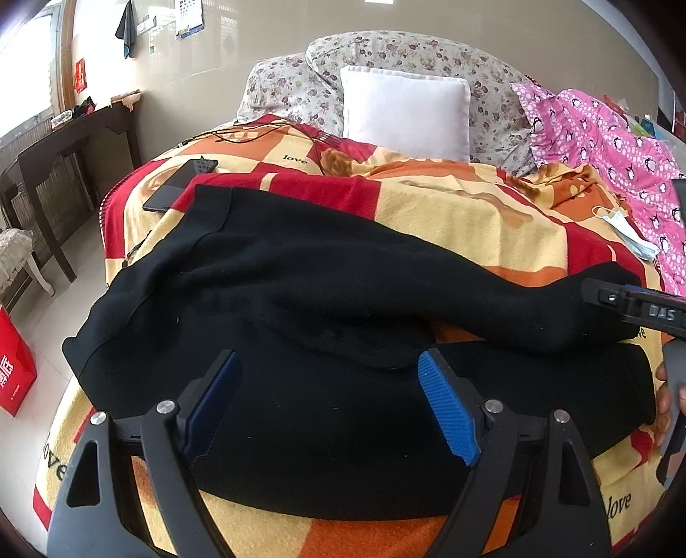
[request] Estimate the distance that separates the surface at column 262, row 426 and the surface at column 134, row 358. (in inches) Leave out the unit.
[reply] 4.1
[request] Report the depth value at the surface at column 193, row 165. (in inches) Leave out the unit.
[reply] 16.9
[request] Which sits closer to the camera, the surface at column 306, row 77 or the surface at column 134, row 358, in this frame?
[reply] surface at column 134, row 358
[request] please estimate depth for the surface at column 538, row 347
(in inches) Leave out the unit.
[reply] 5.7
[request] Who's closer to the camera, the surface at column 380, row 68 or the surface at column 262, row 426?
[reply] surface at column 262, row 426
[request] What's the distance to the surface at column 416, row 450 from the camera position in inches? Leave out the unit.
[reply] 4.4
